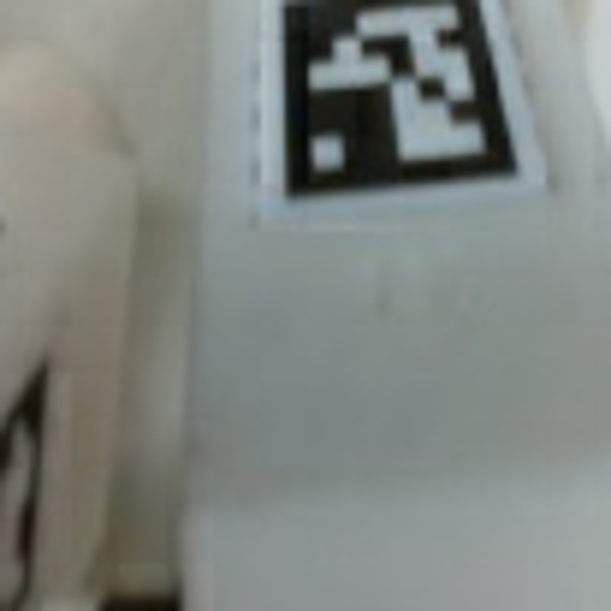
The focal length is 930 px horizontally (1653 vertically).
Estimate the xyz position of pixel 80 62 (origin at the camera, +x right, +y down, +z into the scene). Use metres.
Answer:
(-0.038, -0.023, 0.158)

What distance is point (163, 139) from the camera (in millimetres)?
161

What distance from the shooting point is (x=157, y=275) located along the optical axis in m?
0.167

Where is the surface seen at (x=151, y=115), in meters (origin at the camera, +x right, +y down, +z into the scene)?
(-0.026, -0.018, 0.160)

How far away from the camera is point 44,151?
14.4 centimetres

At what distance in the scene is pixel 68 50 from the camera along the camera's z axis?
158 millimetres

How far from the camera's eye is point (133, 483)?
0.177 m

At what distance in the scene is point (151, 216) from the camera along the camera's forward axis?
0.164 meters

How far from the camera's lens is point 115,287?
15.2cm

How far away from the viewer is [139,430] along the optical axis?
174 mm

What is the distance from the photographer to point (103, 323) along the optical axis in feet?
0.492
